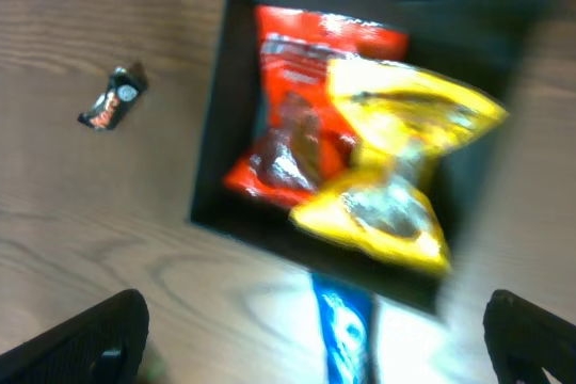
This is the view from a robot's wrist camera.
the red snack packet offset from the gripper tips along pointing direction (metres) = 0.181
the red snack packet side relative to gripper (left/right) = left
